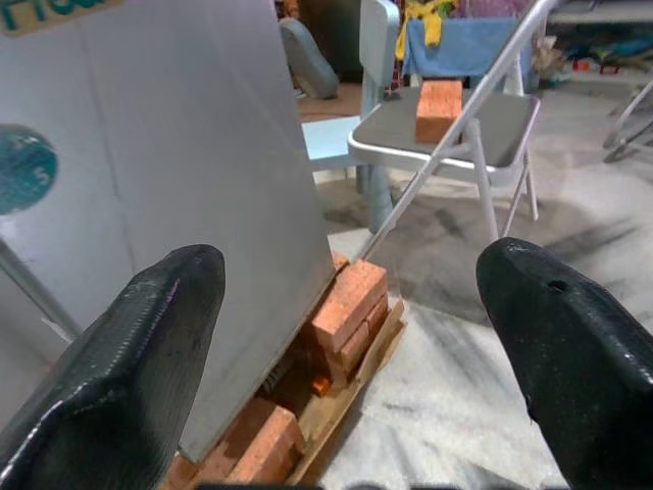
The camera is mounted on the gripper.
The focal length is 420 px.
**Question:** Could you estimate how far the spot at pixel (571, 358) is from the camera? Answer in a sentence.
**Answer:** The depth is 0.068m.

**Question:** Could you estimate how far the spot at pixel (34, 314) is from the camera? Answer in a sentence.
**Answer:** The depth is 0.375m.

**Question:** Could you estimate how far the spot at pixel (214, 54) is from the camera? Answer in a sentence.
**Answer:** The depth is 0.488m.

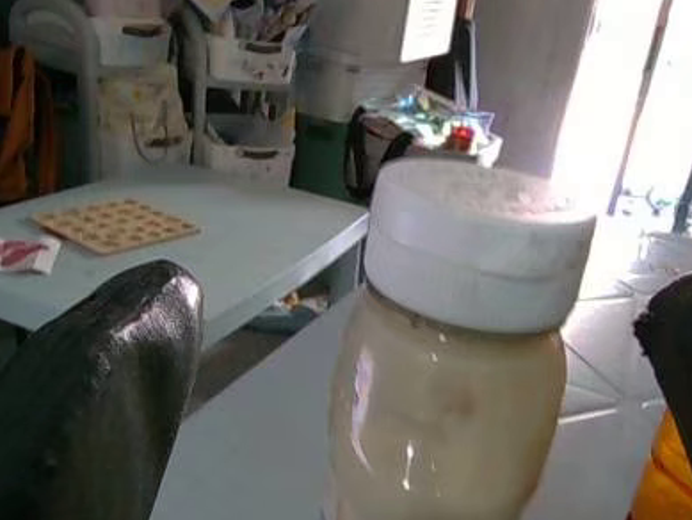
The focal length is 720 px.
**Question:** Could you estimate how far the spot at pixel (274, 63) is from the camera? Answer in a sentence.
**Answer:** The depth is 1.557m.

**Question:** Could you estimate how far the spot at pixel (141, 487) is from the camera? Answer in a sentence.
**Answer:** The depth is 0.080m.

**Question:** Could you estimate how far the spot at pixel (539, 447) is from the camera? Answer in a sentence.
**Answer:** The depth is 0.113m.

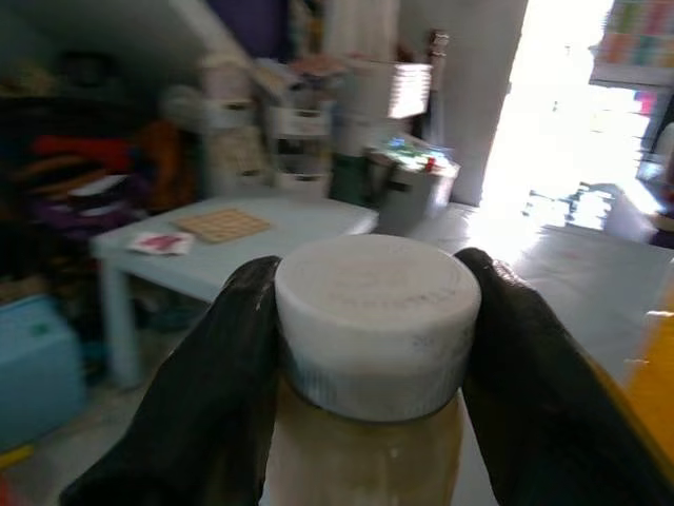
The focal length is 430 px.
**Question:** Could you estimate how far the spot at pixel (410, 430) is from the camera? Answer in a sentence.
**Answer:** The depth is 0.073m.

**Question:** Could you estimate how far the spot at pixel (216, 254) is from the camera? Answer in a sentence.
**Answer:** The depth is 1.006m.

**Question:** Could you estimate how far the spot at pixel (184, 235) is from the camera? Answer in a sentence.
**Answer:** The depth is 1.078m.

